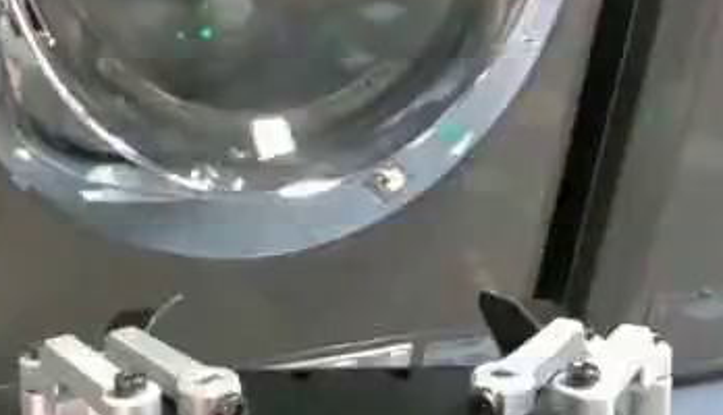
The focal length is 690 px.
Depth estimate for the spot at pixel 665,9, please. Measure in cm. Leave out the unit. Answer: 68.3
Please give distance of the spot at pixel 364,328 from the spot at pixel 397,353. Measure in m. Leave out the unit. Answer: 0.057
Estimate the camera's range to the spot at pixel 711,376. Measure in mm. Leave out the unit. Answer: 942
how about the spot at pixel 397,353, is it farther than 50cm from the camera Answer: yes
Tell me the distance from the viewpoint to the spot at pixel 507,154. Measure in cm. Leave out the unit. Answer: 71.7
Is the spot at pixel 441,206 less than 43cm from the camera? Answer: no
